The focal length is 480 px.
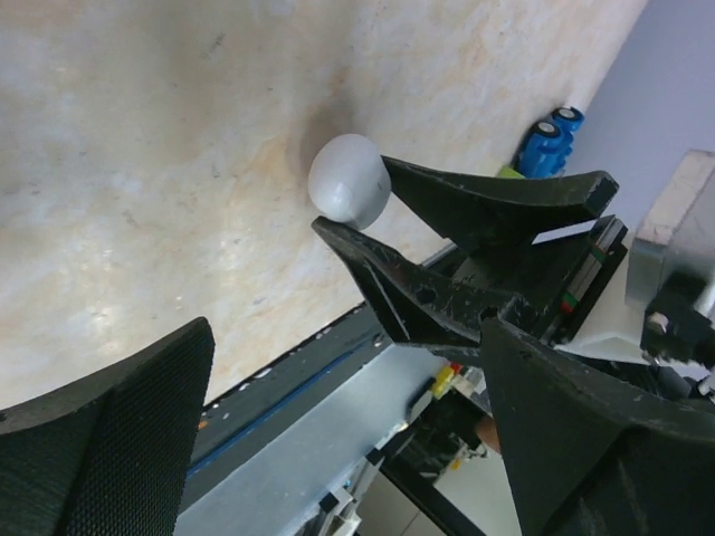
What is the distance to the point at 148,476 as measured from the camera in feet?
0.33

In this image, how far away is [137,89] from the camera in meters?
0.15

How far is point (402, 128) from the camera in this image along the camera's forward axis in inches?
11.65

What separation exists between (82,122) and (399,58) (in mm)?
162

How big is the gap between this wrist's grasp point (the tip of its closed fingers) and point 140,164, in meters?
0.09

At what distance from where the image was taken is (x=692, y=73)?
0.59 meters

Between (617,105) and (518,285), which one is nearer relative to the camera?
(518,285)

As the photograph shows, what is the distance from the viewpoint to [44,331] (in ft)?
0.58

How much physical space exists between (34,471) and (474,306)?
0.501 ft

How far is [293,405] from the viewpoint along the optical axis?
42.4 centimetres

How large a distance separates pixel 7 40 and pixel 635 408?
161 mm

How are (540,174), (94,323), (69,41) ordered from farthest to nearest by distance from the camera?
1. (540,174)
2. (94,323)
3. (69,41)

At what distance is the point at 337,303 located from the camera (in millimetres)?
382

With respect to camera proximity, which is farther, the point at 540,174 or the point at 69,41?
the point at 540,174

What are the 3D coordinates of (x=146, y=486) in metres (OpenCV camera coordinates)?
(-0.044, 0.046, 0.100)

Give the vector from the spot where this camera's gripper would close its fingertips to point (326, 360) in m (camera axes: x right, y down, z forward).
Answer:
(-0.024, 0.063, 0.281)

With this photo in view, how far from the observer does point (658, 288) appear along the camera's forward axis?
14.1 centimetres

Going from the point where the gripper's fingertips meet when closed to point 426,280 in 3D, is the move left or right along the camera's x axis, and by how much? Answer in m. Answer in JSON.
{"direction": "right", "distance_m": 0.033}

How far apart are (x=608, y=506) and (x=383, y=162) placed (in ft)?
0.66

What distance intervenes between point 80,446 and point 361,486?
36.80 inches

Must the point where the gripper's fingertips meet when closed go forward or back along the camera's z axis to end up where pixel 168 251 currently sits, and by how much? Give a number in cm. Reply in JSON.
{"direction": "forward", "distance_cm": 5.5}

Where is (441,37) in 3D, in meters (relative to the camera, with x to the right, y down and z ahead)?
(0.047, -0.129, 0.269)

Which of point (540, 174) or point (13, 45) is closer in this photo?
point (13, 45)

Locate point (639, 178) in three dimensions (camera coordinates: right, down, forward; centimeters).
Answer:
(39.3, -12.6, 67.7)

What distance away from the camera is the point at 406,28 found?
0.24 meters

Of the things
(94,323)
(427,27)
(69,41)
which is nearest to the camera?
(69,41)

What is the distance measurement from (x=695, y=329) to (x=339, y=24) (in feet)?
0.56
